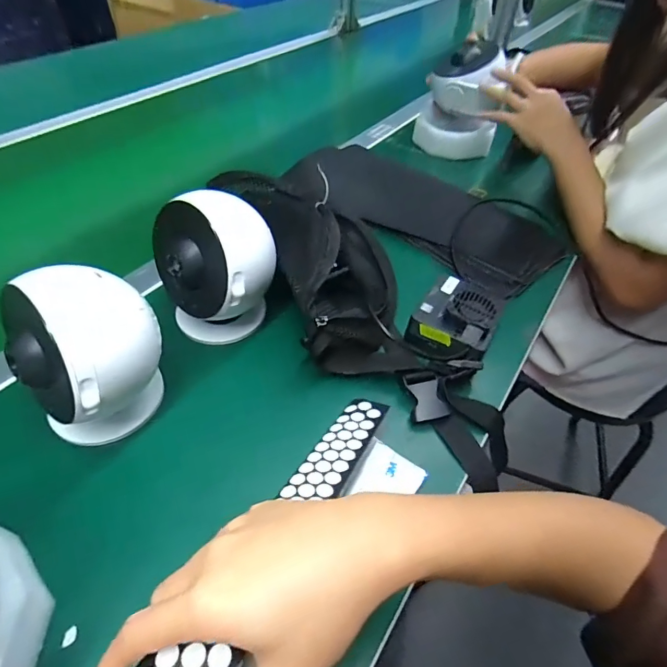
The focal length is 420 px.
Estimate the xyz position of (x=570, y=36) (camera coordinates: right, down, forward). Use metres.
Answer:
(0.650, -0.813, 1.143)

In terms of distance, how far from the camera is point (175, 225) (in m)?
0.340

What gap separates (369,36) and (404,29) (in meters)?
0.193

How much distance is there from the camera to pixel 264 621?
15.9cm

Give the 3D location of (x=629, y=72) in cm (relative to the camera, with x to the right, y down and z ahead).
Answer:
(36.2, -31.9, 51.0)

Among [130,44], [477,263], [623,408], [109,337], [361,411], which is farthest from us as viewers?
[130,44]

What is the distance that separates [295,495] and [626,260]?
0.435m

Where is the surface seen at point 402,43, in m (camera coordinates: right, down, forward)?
(0.339, -1.432, 2.060)

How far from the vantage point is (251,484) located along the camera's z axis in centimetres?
35.2

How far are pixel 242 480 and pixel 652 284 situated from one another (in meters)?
0.458

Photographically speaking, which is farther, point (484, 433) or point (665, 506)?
point (665, 506)

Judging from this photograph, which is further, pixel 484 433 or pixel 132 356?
pixel 484 433

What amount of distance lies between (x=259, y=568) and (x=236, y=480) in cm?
18.8

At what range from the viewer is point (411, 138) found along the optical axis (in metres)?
0.689

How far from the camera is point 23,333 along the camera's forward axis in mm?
262

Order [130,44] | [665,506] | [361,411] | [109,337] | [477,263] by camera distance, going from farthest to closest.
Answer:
[665,506], [130,44], [477,263], [361,411], [109,337]

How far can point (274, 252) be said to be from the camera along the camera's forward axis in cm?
37.5

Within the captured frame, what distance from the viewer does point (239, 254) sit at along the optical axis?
32.7cm

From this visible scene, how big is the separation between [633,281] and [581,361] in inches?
7.48

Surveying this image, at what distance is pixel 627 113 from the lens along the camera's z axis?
522 millimetres

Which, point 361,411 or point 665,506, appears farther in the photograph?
point 665,506

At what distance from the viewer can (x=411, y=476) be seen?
1.012 ft

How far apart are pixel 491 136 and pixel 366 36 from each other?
67.30 inches
